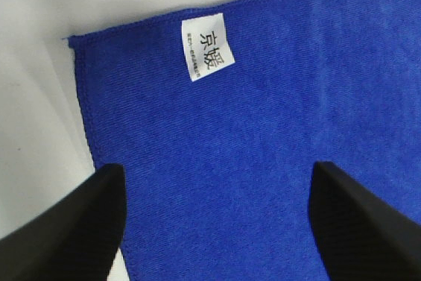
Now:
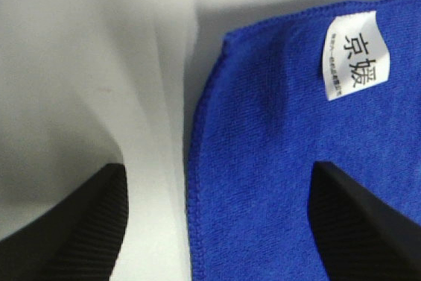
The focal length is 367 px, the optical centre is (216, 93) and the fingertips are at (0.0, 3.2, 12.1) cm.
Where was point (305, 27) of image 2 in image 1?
[157, 30]
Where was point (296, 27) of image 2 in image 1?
[148, 30]
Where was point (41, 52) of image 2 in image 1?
out of view
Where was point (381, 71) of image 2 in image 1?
[226, 55]
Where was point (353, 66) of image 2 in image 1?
[206, 54]
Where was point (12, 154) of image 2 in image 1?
out of view
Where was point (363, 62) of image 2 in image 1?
[212, 51]
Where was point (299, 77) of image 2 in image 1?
[170, 67]
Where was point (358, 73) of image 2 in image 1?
[209, 58]
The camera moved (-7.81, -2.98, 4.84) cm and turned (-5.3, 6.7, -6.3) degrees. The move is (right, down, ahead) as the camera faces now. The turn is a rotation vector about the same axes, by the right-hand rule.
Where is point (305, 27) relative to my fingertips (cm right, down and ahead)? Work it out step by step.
Same point in image 1: (157, 30)
Lens distortion: small
Without the rotation = (157, 30) rotated by (5.3, -6.7, 6.3) degrees = (120, -17)
Disparity in x = 120 − 305 = -185 px
Pixels from centre = 120 − 216 = -96 px
Depth = (focal length × move right − pixels from centre × move ahead) ÷ disparity = (367 × (-7.81) − (-96) × 4.84) ÷ (-185) = (-2866.27 − (-464.64)) ÷ (-185) = -2401.63 ÷ (-185) = 13.0 cm
Right of the camera = (x − centre x) × depth ÷ focal length = (305 − 216) × 13.0 ÷ 367 = 3.2 cm
Down from the camera = (y − centre y) × depth ÷ focal length = (27 − 93) × 13.0 ÷ 367 = -2.3 cm
From the fingertips = (right, down, depth) − fingertips = (3.2, -2.3, 13.0) − (0.0, 3.2, 12.1) = (3.2, -5.5, 0.9) cm
Would the fingertips close on that exact spot? no
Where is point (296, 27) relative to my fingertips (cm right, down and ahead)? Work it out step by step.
Same point in image 1: (148, 30)
Lens distortion: small
Without the rotation = (148, 30) rotated by (5.3, -6.7, 6.3) degrees = (110, -18)
Disparity in x = 110 − 296 = -186 px
Pixels from centre = 110 − 216 = -106 px
Depth = (focal length × move right − pixels from centre × move ahead) ÷ disparity = (367 × (-7.81) − (-106) × 4.84) ÷ (-186) = (-2866.27 − (-513.04)) ÷ (-186) = -2353.23 ÷ (-186) = 12.7 cm
Right of the camera = (x − centre x) × depth ÷ focal length = (296 − 216) × 12.7 ÷ 367 = 2.8 cm
Down from the camera = (y − centre y) × depth ÷ focal length = (27 − 93) × 12.7 ÷ 367 = -2.3 cm
From the fingertips = (right, down, depth) − fingertips = (2.8, -2.3, 12.7) − (0.0, 3.2, 12.1) = (2.8, -5.5, 0.6) cm
Would the fingertips close on that exact spot? no
